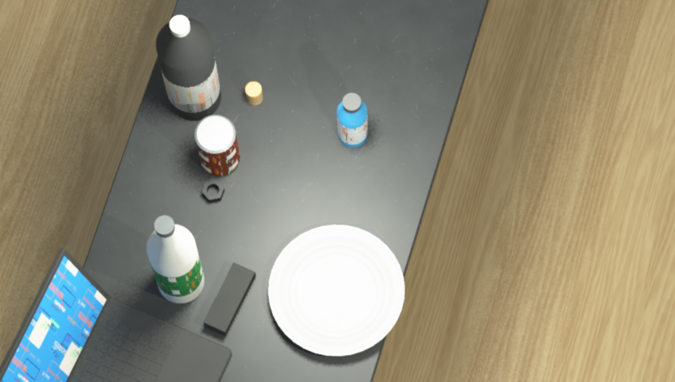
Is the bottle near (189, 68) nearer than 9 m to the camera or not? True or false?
True.
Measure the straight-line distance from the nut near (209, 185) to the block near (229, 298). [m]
~0.20 m.
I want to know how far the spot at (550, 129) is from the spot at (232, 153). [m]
~1.05 m.
